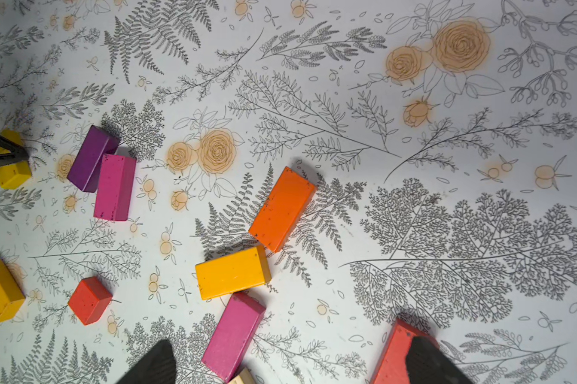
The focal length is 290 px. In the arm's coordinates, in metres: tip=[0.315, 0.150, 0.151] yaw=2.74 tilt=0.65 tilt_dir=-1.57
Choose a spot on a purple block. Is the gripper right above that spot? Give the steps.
Purple block: pixel (100, 143)
Where the gripper would land: (341, 282)
Gap right in the picture ≈ -0.236 m
Gap up in the picture ≈ 0.117 m
Picture right, in the arm's axes = (cos(yaw), sin(yaw)) = (cos(2.74), sin(2.74)) = (-0.920, 0.391)
Picture up, in the arm's axes = (-sin(yaw), cos(yaw)) = (-0.391, -0.920)
Move = gap right × picture right + gap up × picture up = -0.236 × (-0.920, 0.391) + 0.117 × (-0.391, -0.920) = (0.171, -0.200) m
New position = tip + move = (0.315, 0.150) + (0.171, -0.200) = (0.486, -0.050) m
Distance to move = √(0.171² + (-0.200)²) = 0.263 m
Lined up (within 0.02 m)? 0.263 ≥ 0.02, so no
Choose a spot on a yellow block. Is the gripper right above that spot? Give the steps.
Yellow block: pixel (229, 274)
Where the gripper would land: (341, 282)
Gap right in the picture ≈ -0.090 m
Gap up in the picture ≈ 0.003 m
Picture right, in the arm's axes = (cos(yaw), sin(yaw)) = (cos(2.74), sin(2.74)) = (-0.920, 0.391)
Picture up, in the arm's axes = (-sin(yaw), cos(yaw)) = (-0.391, -0.920)
Move = gap right × picture right + gap up × picture up = -0.090 × (-0.920, 0.391) + 0.003 × (-0.391, -0.920) = (0.082, -0.038) m
New position = tip + move = (0.315, 0.150) + (0.082, -0.038) = (0.397, 0.112) m
Distance to move = √(0.082² + (-0.038)²) = 0.090 m
Lined up (within 0.02 m)? 0.090 ≥ 0.02, so no
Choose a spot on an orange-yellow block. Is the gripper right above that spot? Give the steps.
Orange-yellow block: pixel (289, 197)
Where the gripper would land: (341, 282)
Gap right in the picture ≈ -0.038 m
Gap up in the picture ≈ 0.062 m
Picture right, in the arm's axes = (cos(yaw), sin(yaw)) = (cos(2.74), sin(2.74)) = (-0.920, 0.391)
Picture up, in the arm's axes = (-sin(yaw), cos(yaw)) = (-0.391, -0.920)
Move = gap right × picture right + gap up × picture up = -0.038 × (-0.920, 0.391) + 0.062 × (-0.391, -0.920) = (0.011, -0.072) m
New position = tip + move = (0.315, 0.150) + (0.011, -0.072) = (0.326, 0.078) m
Distance to move = √(0.011² + (-0.072)²) = 0.073 m
Lined up (within 0.02 m)? 0.073 ≥ 0.02, so no
